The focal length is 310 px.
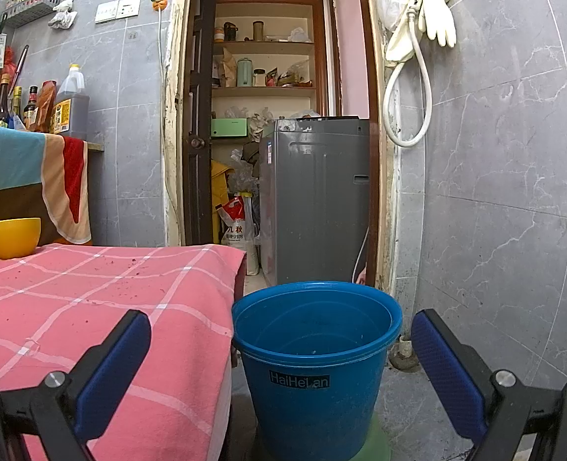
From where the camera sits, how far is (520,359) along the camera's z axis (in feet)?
1.60

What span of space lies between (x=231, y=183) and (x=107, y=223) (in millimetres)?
1091

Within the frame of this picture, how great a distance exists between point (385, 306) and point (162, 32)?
99.8cm

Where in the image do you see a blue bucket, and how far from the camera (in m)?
(315,378), 0.339 m

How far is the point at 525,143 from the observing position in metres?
0.49

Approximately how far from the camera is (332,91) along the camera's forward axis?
6.570 feet

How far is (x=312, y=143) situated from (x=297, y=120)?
117 millimetres

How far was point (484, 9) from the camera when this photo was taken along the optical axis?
49.2cm

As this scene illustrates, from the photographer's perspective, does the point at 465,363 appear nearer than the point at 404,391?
Yes

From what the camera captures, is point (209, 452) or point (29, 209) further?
point (29, 209)

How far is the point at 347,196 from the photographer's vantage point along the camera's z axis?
1.34 metres

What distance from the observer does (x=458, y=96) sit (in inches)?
27.73

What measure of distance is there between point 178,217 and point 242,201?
0.94m

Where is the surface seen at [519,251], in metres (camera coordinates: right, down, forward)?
(0.531, 0.049, 0.532)

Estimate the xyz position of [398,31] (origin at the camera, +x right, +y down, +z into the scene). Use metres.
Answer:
(0.355, -0.605, 0.737)

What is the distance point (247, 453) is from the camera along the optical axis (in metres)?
0.54

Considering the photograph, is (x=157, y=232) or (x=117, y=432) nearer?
(x=117, y=432)

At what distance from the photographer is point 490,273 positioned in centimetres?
63.1
